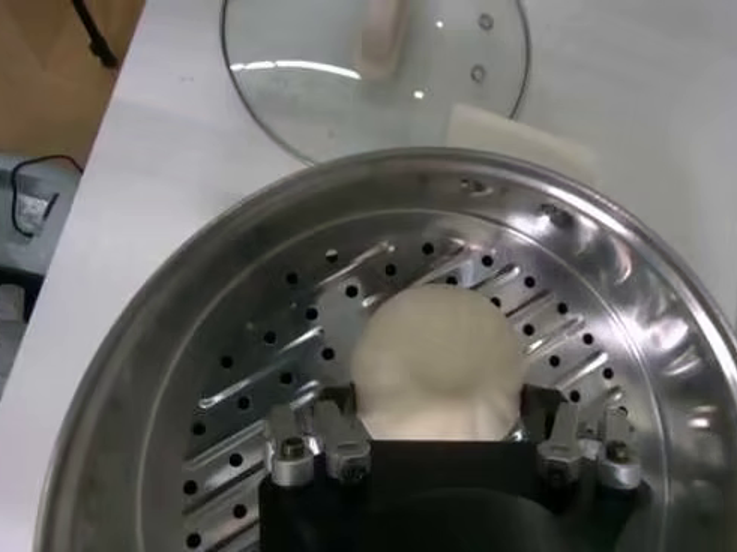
In the real scene, pixel column 719, row 215 and the steamer at column 650, row 302 are separated by 12.5 inches, point to point.
In the real scene, pixel column 255, row 83 and pixel column 54, row 351 are separated by 10.8 inches, point to point.
In the real scene, pixel column 303, row 51 and pixel column 117, row 224 are separated by 8.7 inches, point to point.
In the real scene, pixel column 332, row 309 and pixel column 497, row 348 are separated by 3.7 inches, point to point.
Looking at pixel column 332, row 309 and pixel column 255, row 83, the one further back is pixel column 255, row 83.
